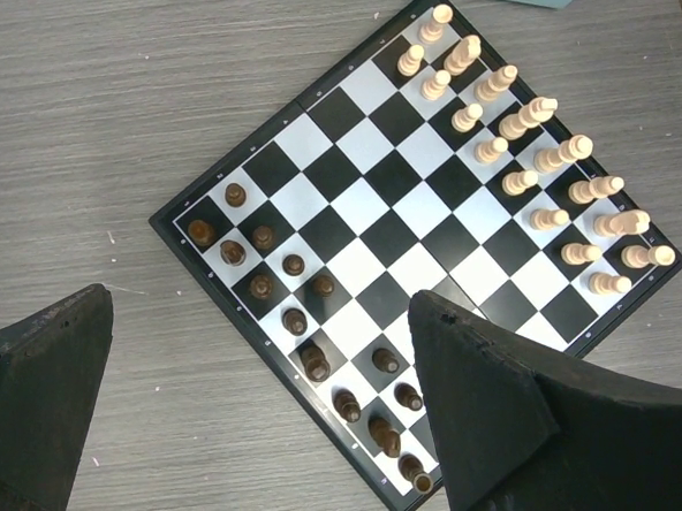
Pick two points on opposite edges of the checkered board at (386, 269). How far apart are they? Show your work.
Actual span ≈ 28.0 cm
Edge pixels: (274, 371), (554, 118)
Apparent span = √((554 - 274)² + (371 - 118)²) = 377 px
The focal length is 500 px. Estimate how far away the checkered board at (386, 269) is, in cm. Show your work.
Distance = focal length · actual span / apparent span = 500 · 28.0 / 377 = 37.1 cm
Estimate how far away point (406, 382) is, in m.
0.353
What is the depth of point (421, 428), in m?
0.351
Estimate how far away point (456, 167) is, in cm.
36.6
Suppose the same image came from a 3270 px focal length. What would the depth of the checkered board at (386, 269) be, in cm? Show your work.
Distance = focal length · actual span / apparent span = 3270 · 28.0 / 377 = 242.9 cm
